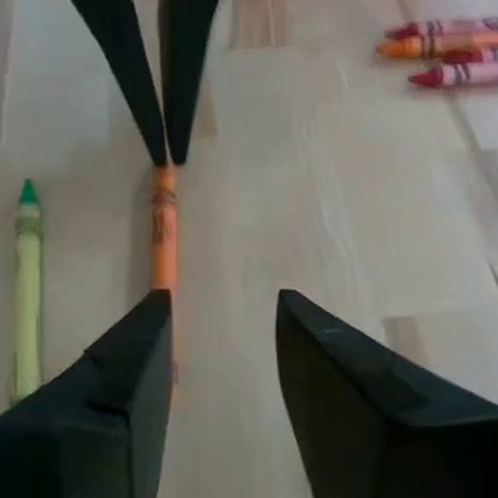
1. Which way, left or right, should the robot turn its wrist to bring the orange crayon at 424,46 to the middle of the picture?
Right.
2. In image pixels, stepping by dx = x of the yellow-green crayon at 28,311 minus x of the orange crayon at 424,46 moves you which way, left or right?
Left.
3. To push the yellow-green crayon at 28,311 away from the red crayon at 451,76, should I put my hand on the left or right side of the yellow-green crayon at 28,311, as seen from the camera?
Right.
4. In standard image coordinates, where y grows downward, which of the red crayon at 451,76 or the yellow-green crayon at 28,311 has the smaller y value?
The red crayon.
5. From the camera's point of view, which way should the gripper move to get away from the red crayon at 451,76, right or left?
Left.
